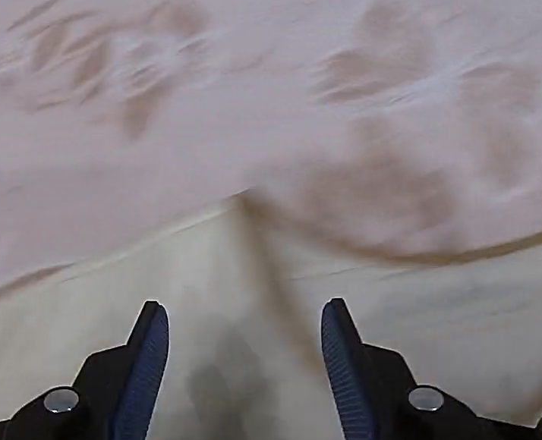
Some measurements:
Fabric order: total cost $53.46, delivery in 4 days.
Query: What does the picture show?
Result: A gripper's two dark fingers are above a folded cream cloth on a pale pinkish fabric with a floral pattern.
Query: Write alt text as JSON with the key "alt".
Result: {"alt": "Two dark gripper fingers over a cream cloth lying on pale patterned fabric"}
Query: dist pixel (276, 37) to the point at (434, 326)? In millimeters, please. Roughly is fine.
Result: From pixel (276, 37) to the point at (434, 326) it is 185 millimeters.
Query: depth of the point at (434, 326)
In millimeters, please. Roughly is fine.
Result: In this image, the depth of the point at (434, 326) is roughly 177 millimeters.
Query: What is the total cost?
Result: The total cost is $53.46.
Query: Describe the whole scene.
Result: A cream cloth with a raised fold lies across the lower part of the view, against a pale pinkish fabric with a floral pattern. Two dark gripper fingers with ridged inner faces reach in from the bottom edge. The image is soft and slightly blurry.
Query: So how far away from us is pixel (152, 7) in this picture? In millimeters, please. Roughly is fine.
Result: The picture puts pixel (152, 7) at a depth of 278 millimeters.
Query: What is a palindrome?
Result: A palindrome is a word or phrase that reads the same forwards and backwards, such as "level".
